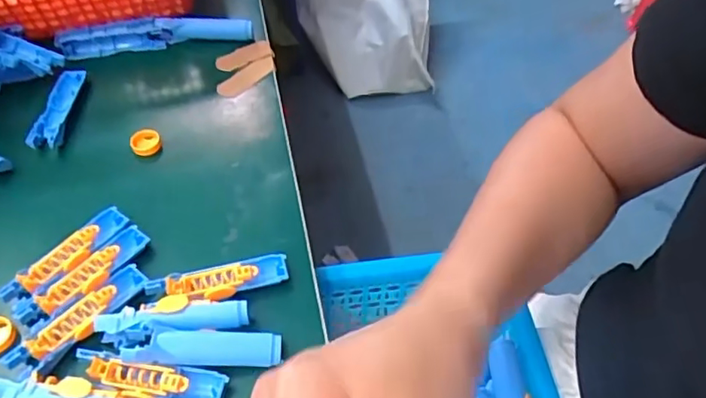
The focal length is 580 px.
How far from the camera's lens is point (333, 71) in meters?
1.47

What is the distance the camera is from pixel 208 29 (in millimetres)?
458

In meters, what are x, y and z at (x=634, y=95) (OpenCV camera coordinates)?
(0.142, -0.052, 0.292)

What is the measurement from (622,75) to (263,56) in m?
0.27

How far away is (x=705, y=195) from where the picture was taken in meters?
0.26

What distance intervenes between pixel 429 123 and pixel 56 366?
4.061 ft

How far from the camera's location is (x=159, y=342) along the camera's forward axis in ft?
0.94

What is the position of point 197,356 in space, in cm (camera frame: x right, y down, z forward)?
(-7.8, 7.8, 28.9)

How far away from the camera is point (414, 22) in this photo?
1.58m

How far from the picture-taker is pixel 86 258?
0.32m

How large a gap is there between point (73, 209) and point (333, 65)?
116.6cm

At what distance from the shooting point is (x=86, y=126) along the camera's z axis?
1.353ft

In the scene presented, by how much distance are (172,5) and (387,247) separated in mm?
848

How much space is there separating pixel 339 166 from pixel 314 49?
1.052 feet

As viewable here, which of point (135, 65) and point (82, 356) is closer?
point (82, 356)

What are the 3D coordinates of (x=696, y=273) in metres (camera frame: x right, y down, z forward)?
(0.145, 0.031, 0.244)

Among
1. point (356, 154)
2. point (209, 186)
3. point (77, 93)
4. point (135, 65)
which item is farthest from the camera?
point (356, 154)

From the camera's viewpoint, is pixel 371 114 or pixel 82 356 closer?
pixel 82 356

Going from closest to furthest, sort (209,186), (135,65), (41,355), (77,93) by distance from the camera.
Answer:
(41,355), (209,186), (77,93), (135,65)

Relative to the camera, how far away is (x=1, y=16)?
0.43m

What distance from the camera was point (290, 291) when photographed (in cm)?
32.8

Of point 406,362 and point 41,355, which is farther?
point 41,355

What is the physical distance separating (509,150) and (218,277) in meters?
0.19
